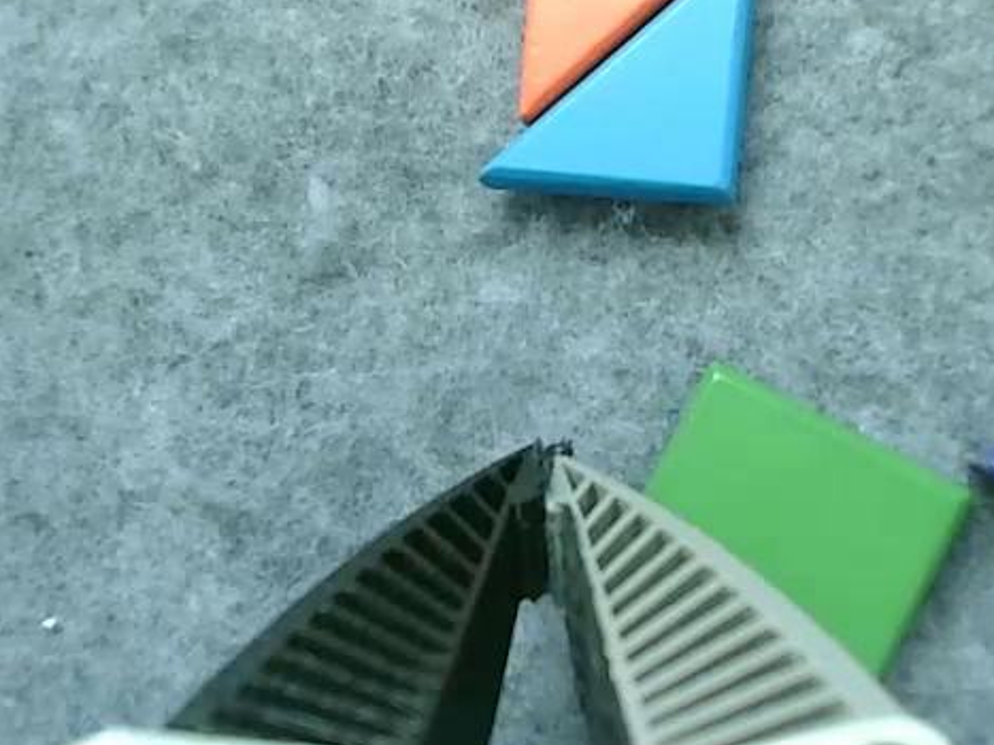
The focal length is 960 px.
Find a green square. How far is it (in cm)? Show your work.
Location: (812, 511)
Opposite edges: (664, 448), (929, 584)
Size in pixels = sqrt((929 - 664)^2 + (584 - 448)^2) = 298 px
True size: about 3.6 cm
Distance from the camera = focal length * true size / size in pixels = 960 * 3.6 / 298 = 11.6 cm
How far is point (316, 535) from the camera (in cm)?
13.9
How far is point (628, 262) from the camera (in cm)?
13.3
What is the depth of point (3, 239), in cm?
15.1
